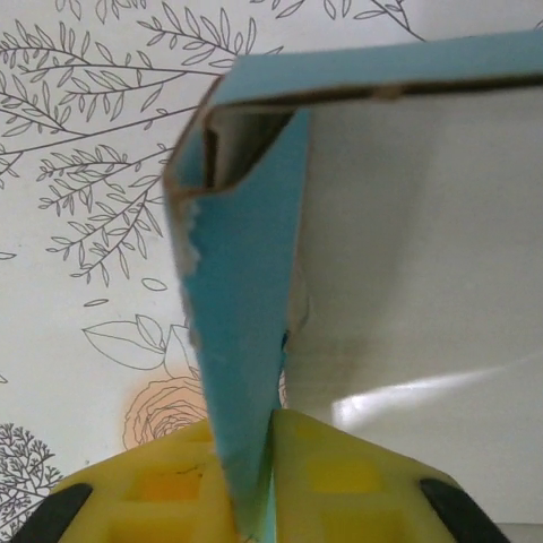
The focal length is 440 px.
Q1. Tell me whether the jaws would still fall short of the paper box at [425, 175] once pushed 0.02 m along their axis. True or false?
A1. True.

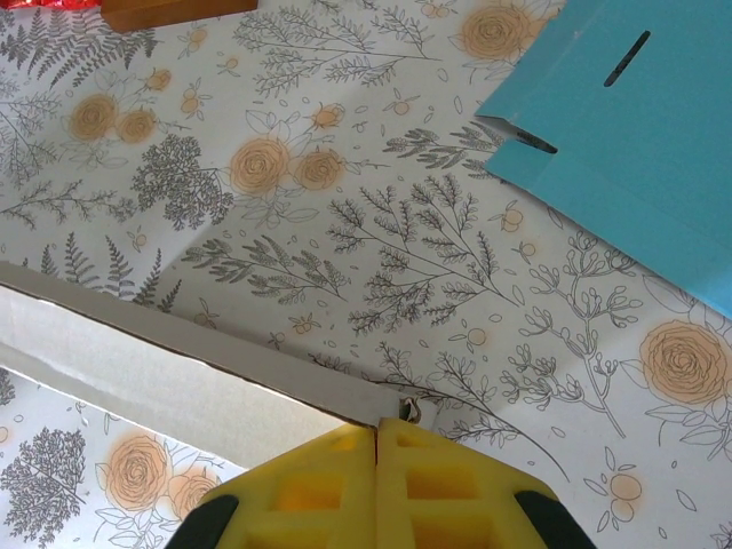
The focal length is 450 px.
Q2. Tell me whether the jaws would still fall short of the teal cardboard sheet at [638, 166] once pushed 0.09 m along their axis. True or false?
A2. True.

